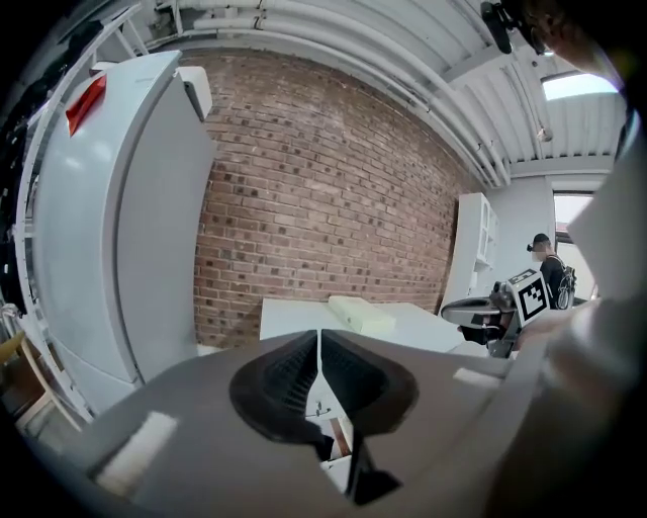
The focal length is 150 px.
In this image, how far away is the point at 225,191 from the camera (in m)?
0.712

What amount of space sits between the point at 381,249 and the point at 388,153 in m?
0.766

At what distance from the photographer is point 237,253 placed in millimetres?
777

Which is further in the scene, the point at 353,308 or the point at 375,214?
the point at 375,214

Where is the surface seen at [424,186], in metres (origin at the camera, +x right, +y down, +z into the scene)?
(0.948, -0.639, 1.168)

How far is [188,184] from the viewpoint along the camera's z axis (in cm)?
45.7

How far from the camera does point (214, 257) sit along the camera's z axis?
73.9cm

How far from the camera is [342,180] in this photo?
0.913 meters

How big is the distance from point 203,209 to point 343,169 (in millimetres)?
866

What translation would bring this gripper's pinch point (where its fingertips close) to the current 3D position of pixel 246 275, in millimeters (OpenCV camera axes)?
(-428, 56, 698)

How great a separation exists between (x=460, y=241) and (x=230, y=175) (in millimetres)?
2092

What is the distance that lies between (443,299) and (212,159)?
2.243 metres

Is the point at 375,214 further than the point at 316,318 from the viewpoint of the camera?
Yes

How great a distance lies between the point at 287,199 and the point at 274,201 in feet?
0.246

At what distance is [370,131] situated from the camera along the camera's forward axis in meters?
0.929

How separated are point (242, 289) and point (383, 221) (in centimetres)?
104.8

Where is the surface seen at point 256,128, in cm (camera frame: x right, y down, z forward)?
(-37.7, -75.0, 70.1)

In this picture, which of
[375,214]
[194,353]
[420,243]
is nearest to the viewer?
[194,353]

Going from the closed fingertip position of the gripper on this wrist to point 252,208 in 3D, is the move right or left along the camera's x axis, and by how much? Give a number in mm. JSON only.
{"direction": "left", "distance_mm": 381}

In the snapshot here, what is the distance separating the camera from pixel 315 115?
0.792m

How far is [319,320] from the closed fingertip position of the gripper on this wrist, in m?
0.687

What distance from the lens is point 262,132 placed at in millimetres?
715

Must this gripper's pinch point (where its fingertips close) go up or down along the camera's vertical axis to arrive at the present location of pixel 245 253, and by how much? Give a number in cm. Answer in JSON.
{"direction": "up", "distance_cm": 7.0}

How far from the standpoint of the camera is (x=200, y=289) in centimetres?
73.0

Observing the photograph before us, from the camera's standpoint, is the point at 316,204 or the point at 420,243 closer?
the point at 316,204

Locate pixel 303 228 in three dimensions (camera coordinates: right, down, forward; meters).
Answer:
(-0.098, -0.165, 0.878)

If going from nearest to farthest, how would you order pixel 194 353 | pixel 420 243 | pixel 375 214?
pixel 194 353 → pixel 375 214 → pixel 420 243
